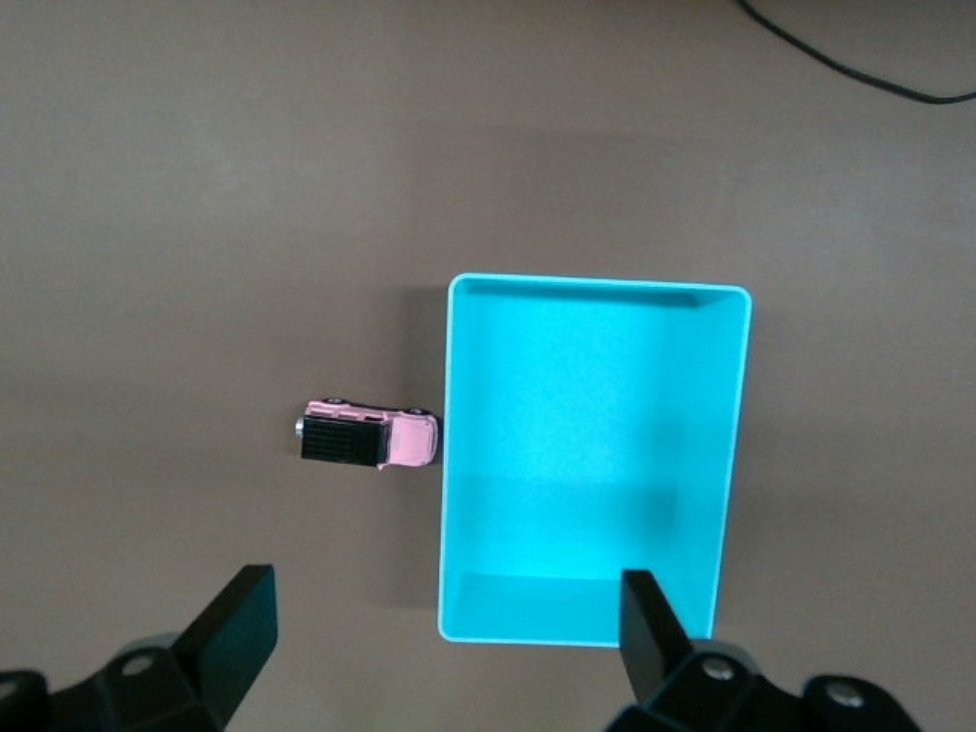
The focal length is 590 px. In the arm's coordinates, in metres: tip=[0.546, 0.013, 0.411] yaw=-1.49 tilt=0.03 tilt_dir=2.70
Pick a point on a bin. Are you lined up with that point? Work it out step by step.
Bin: pixel (595, 282)
Where the gripper would land: (481, 371)
Error right in the image ≈ 0.088 m
Error up in the image ≈ 0.082 m
Image right, in the arm's axes = (cos(yaw), sin(yaw)) = (cos(-1.49), sin(-1.49)) = (0.081, -0.997)
Image up, in the arm's axes = (-sin(yaw), cos(yaw)) = (0.997, 0.081)
Move = error right · image right + error up · image up = 0.088 · (0.081, -0.997) + 0.082 · (0.997, 0.081) = (0.089, -0.081) m
Goal = tip + move = (0.546, 0.013) + (0.089, -0.081) = (0.635, -0.068) m
Distance to move = √(0.089² + (-0.081)²) = 0.120 m
Lined up (within 0.02 m)? 0.120 ≥ 0.02, so no
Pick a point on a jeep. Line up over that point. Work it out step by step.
Jeep: pixel (369, 436)
Where the gripper would land: (481, 371)
Error right in the image ≈ -0.101 m
Error up in the image ≈ -0.052 m
Image right, in the arm's axes = (cos(yaw), sin(yaw)) = (cos(-1.49), sin(-1.49)) = (0.081, -0.997)
Image up, in the arm's axes = (-sin(yaw), cos(yaw)) = (0.997, 0.081)
Move = error right · image right + error up · image up = -0.101 · (0.081, -0.997) + (-0.052) · (0.997, 0.081) = (-0.060, 0.096) m
Goal = tip + move = (0.546, 0.013) + (-0.060, 0.096) = (0.486, 0.109) m
Distance to move = √((-0.060)² + 0.096²) = 0.113 m
Lined up already (within 0.02 m)? 0.113 ≥ 0.02, so no
